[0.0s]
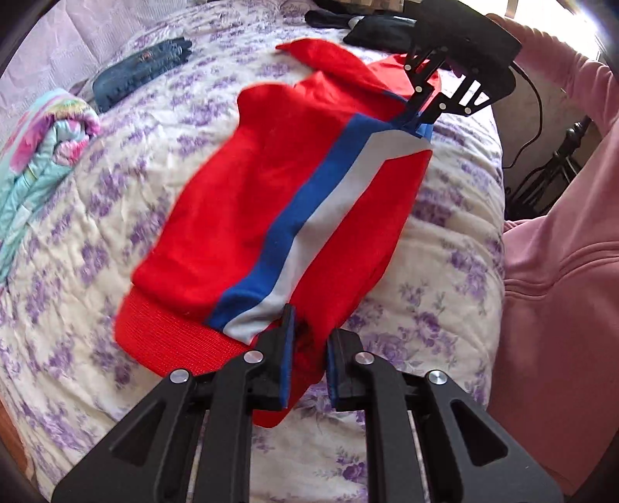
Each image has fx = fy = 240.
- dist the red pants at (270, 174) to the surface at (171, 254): 9 cm.
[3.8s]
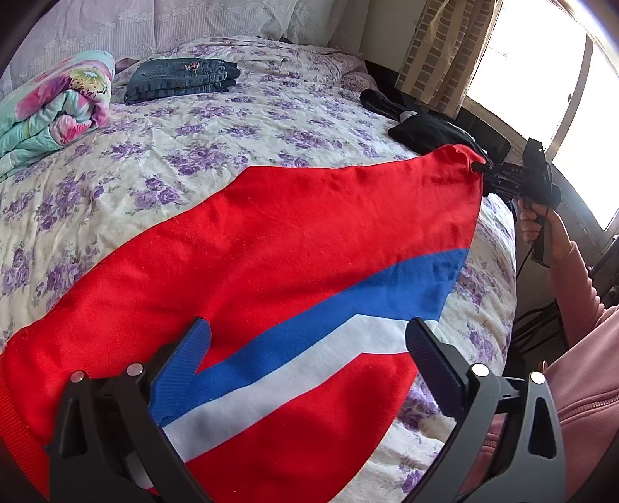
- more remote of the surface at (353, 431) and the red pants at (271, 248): The red pants at (271, 248).
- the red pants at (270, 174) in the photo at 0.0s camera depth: 16 cm.
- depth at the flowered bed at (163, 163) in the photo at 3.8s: 20 cm.
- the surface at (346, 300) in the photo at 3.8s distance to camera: 15 cm.
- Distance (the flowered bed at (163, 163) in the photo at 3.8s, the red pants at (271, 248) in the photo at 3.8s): 16 cm.
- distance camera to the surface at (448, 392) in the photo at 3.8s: 6 cm.
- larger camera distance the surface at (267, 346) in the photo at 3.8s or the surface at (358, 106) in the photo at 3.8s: The surface at (358, 106) in the photo at 3.8s.
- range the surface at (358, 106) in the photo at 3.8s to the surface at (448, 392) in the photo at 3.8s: 74 cm.
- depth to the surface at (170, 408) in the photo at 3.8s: 6 cm.
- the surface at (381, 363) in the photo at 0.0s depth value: 7 cm.
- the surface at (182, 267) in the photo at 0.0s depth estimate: 12 cm.
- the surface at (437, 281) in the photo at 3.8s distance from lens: 19 cm.
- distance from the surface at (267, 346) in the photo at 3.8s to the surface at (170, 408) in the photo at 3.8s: 6 cm.
